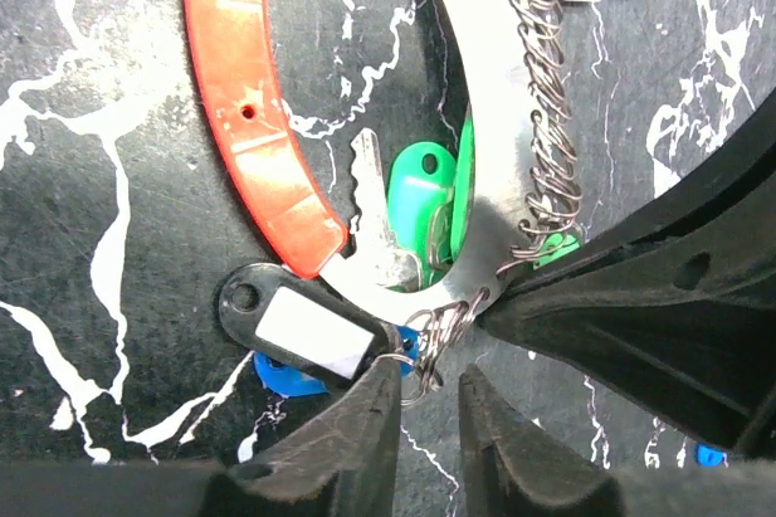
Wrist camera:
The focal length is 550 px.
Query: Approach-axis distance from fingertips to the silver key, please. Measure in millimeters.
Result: Along the tool axis, the silver key sits beyond the tool tip by 28 mm.
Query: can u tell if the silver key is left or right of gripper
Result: The lateral correction needed for the silver key is to the left.
